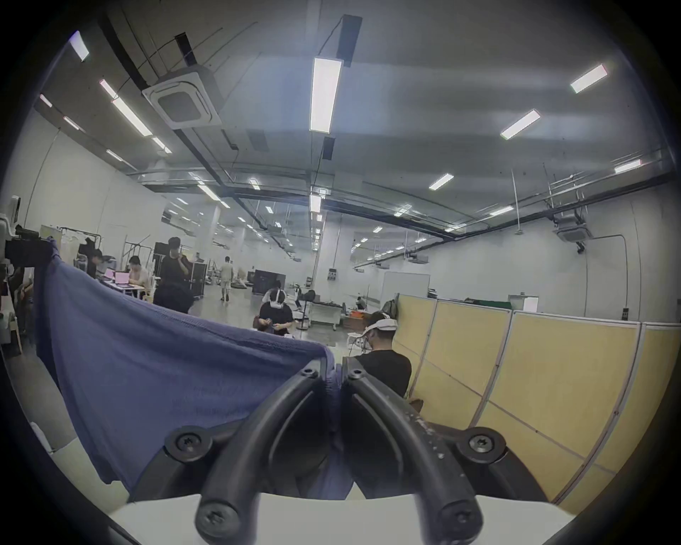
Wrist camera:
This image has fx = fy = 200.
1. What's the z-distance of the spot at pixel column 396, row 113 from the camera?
347 centimetres
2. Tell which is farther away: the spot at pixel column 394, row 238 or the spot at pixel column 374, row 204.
the spot at pixel column 394, row 238
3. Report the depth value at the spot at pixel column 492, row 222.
614 centimetres
